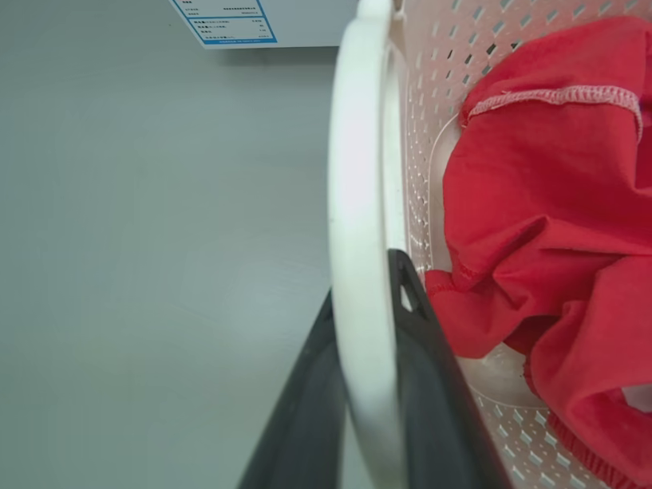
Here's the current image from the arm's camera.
1. Is distance camera to the surface at (274, 179) smaller than 10 centimeters?
No.
2. What's the depth of the surface at (125, 407) in this frame? A rough figure will do.
26 centimeters.
3. Verify: the surface at (5, 399) has smaller depth from the camera than the surface at (620, 249).
No.
4. what is distance of the surface at (53, 164) to the camera
A rough figure will do.
28 centimeters.
